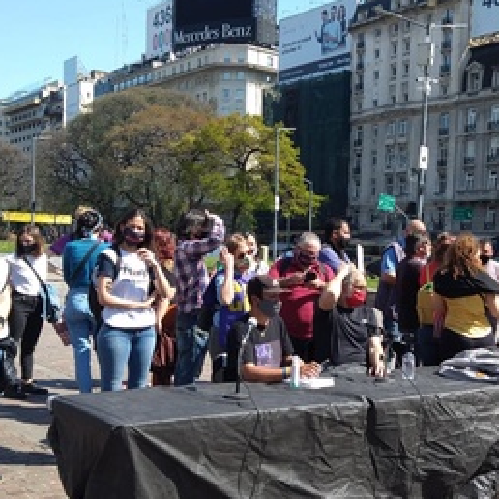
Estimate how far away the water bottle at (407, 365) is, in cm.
494.5
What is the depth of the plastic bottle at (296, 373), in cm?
450.4
